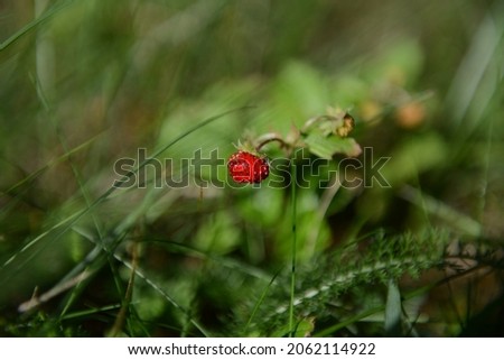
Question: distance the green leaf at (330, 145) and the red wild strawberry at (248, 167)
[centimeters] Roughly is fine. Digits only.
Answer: 3

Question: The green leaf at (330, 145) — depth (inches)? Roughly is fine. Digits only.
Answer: 13

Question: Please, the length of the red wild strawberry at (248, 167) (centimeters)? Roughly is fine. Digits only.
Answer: 1

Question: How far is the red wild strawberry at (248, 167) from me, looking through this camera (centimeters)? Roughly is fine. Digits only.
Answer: 31

